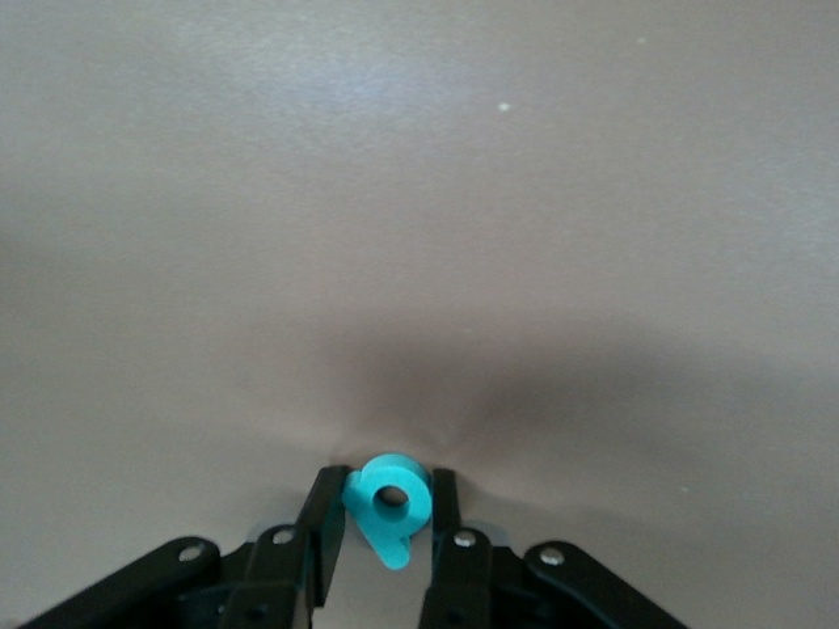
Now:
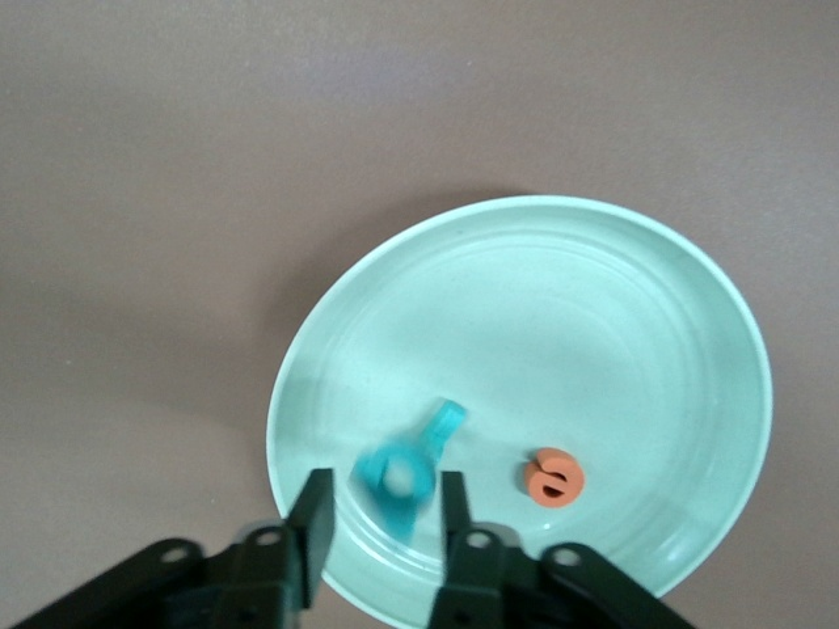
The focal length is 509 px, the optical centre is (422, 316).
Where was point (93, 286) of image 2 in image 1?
[735, 382]
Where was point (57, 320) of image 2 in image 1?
[677, 432]
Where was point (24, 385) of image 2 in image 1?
[617, 523]
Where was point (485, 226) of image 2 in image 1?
out of view
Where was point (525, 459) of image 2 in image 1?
out of view
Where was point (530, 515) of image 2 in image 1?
out of view
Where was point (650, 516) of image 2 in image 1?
out of view
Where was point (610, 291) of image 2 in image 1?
out of view
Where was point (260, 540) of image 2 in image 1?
on the gripper
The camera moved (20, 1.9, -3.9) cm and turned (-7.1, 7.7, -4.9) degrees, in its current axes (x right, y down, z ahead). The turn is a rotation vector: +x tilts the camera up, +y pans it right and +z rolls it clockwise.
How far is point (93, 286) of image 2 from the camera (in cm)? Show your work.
Same point in image 1: (735, 382)
Lens distortion: small
Corrected for the turn = (735, 382) rotated by (7.1, -7.7, 4.9) degrees = (641, 338)
Parallax in x = 641 − 93 = 548 px
Pixels from centre = 641 − 422 = 219 px
Depth = (focal length × move right − pixels from centre × move ahead) / parallax = (509 × 20 − 219 × (-3.9)) / 548 = (10180 − (-854.1)) / 548 = 11034.1 / 548 = 20.1 cm
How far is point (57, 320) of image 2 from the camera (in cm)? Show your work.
Same point in image 1: (677, 432)
Lens distortion: small
Corrected for the turn = (677, 432) rotated by (7.1, -7.7, 4.9) degrees = (585, 380)
Parallax in x = 585 − 57 = 528 px
Pixels from centre = 585 − 422 = 163 px
Depth = (focal length × move right − pixels from centre × move ahead) / parallax = (509 × 20 − 163 × (-3.9)) / 528 = (10180 − (-635.7)) / 528 = 10815.7 / 528 = 20.5 cm
